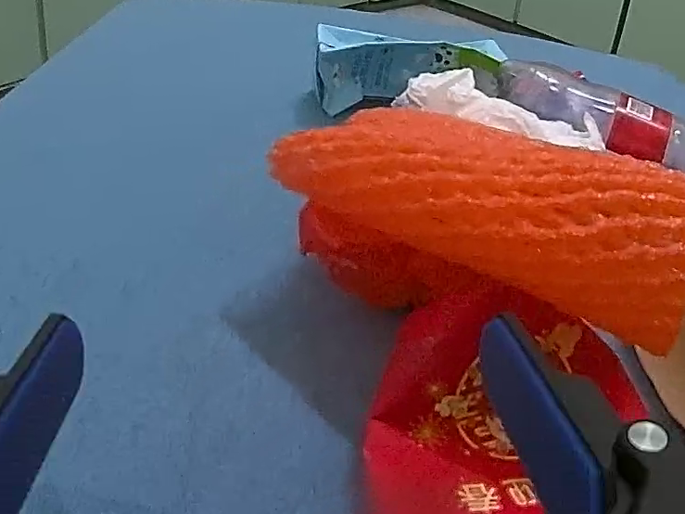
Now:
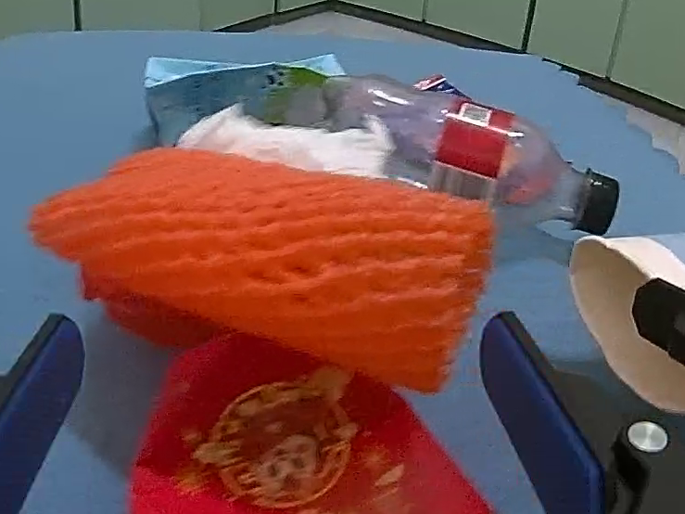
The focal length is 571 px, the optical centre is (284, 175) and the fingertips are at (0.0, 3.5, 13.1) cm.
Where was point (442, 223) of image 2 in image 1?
out of view
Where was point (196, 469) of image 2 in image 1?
[434, 423]
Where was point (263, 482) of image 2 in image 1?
[497, 436]
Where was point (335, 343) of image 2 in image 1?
[596, 292]
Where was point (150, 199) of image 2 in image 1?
[414, 143]
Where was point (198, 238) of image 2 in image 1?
[472, 181]
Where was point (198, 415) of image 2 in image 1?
[444, 366]
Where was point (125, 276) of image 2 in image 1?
[385, 214]
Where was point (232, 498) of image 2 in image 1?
[468, 451]
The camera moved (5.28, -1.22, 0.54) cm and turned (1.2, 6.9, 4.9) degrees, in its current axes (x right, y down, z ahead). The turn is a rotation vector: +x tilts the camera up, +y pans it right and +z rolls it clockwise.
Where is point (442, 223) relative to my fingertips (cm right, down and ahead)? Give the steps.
Same point in image 1: out of view, so can't triangulate
Estimated depth ~ 12.9 cm
Right of the camera = (x - centre x) * depth / focal length = (442 - 284) * 12.9 / 571 = 3.6 cm
Down from the camera = (y - centre y) * depth / focal length = (223 - 175) * 12.9 / 571 = 1.1 cm
From the fingertips = (right, down, depth) - fingertips = (3.6, 1.1, 12.9) - (0.0, 3.5, 13.1) = (3.6, -2.4, -0.2) cm
Between the fingers? no
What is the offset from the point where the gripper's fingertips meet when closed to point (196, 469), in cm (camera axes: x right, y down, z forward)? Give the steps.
Same point in image 1: (434, 423)
Lens distortion: too large to triangulate
Estimated depth ~ 13.7 cm
Right of the camera ~ -2.3 cm
Down from the camera ~ 7.9 cm
From the fingertips = (right, down, depth) - fingertips = (-2.3, 7.9, 13.7) - (0.0, 3.5, 13.1) = (-2.3, 4.4, 0.6) cm
Between the fingers? no
